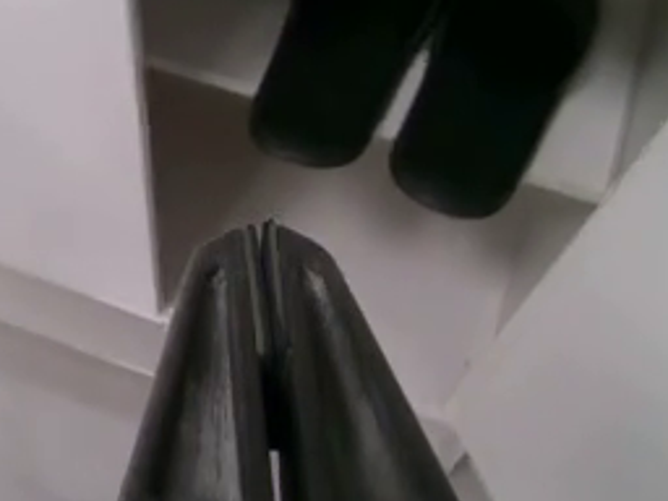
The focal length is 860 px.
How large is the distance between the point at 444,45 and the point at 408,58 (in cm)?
2.4

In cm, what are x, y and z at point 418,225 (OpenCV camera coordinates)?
(7.3, -2.3, 81.9)

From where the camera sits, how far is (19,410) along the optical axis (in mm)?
853

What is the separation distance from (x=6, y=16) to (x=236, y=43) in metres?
0.17

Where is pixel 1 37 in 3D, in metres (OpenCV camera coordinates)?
(-0.198, -0.127, 0.489)

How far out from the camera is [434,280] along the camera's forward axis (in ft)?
2.62

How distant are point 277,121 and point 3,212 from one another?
263 millimetres

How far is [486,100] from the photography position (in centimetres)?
57.6

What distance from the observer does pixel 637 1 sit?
0.64 m

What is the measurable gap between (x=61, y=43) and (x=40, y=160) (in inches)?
5.26

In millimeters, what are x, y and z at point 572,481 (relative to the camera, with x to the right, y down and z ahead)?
(155, 155, 596)

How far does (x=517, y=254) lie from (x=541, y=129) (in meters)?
0.25

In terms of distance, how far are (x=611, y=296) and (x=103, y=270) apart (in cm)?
40.1

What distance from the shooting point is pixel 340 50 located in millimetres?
577

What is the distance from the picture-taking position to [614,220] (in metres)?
0.47

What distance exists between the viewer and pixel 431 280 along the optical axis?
2.617 ft

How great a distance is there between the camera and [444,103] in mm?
573

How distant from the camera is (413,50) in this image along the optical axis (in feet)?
1.95
